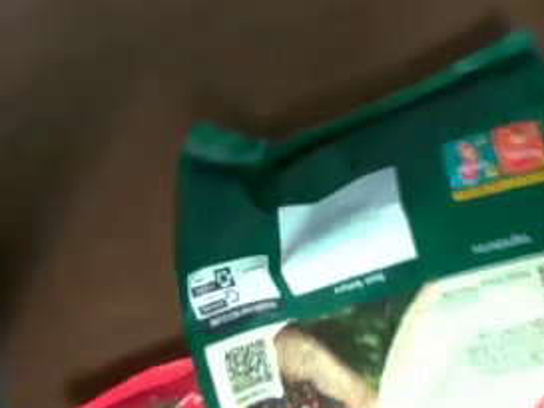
[request] Could you check which is nearer to the camera, pixel x=4, y=60 or pixel x=154, y=170?
[reply] Pixel x=154, y=170
[request] Could you check which is nearer to the camera, pixel x=497, y=20 or pixel x=108, y=275?
[reply] Pixel x=497, y=20
[request] Depth reading at pixel x=124, y=34?
[reply] 45.0cm
[request] Does the gap between the lens and pixel x=210, y=112 exceed 21cm?
[reply] Yep
[request] Estimate how far pixel x=497, y=20 lies from pixel x=210, y=112 in the physical scene.
[reply] 17.9cm
[request] Quick one: depth of pixel x=90, y=293?
[reply] 42.7cm
